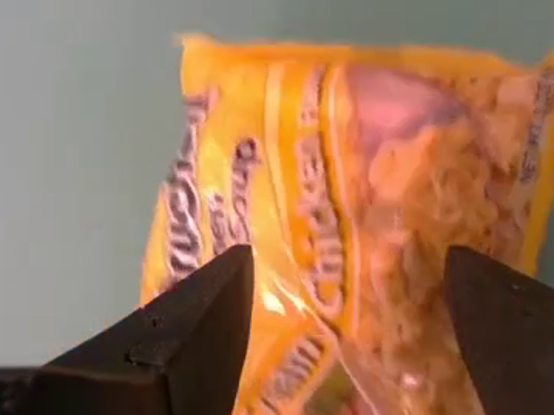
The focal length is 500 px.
Aligning the claw with the packet at (371, 153) in the gripper's own frame takes 0.2 inches to the right and 0.8 inches up.
The along-axis distance from the fingertips to the packet at (371, 153) works out to 0.7 inches.
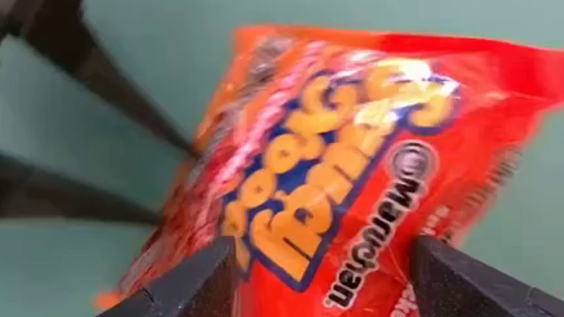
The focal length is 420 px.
Aligning the claw with the packet at (368, 125) in the gripper's own frame takes 0.4 inches to the right and 1.3 inches up.
The along-axis distance from the fingertips to the packet at (368, 125) works out to 0.7 inches.
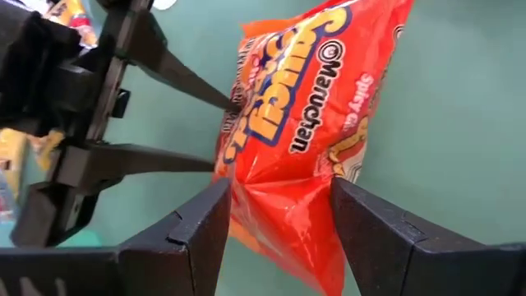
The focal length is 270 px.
Aligning the claw with the packet at (315, 56) in the gripper's own frame takes 0.4 inches to the right and 2.1 inches up.
The along-axis distance from the fingertips to the packet at (315, 56) works out to 0.8 inches.
